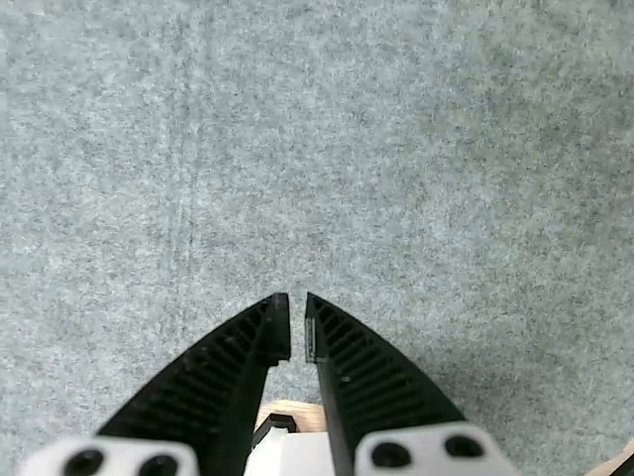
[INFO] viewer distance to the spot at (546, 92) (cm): 23.0
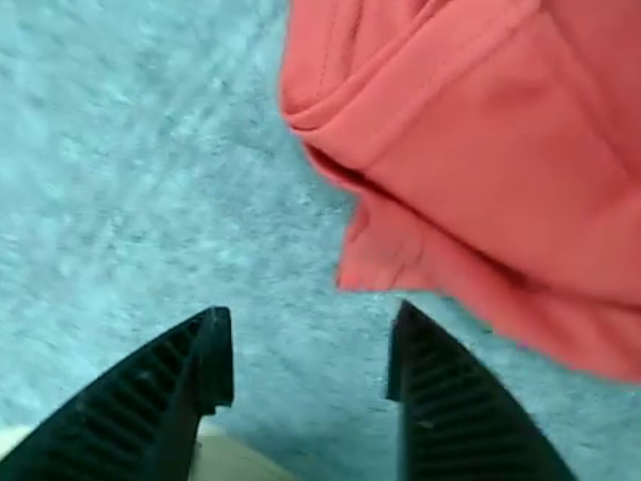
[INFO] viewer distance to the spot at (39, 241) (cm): 20.5
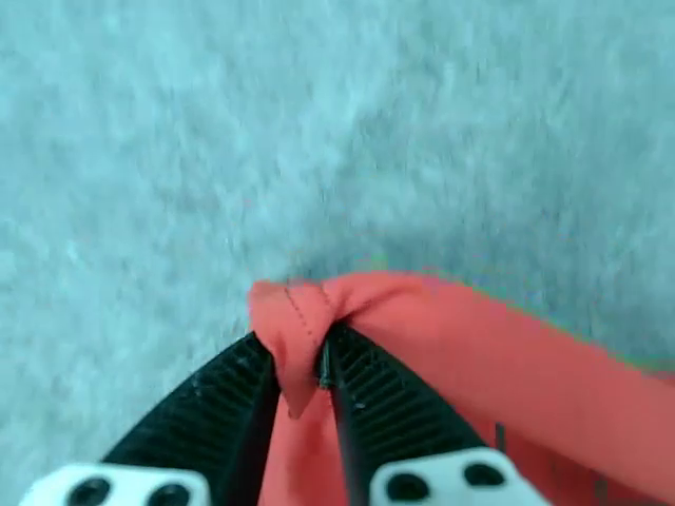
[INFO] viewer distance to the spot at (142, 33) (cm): 18.6
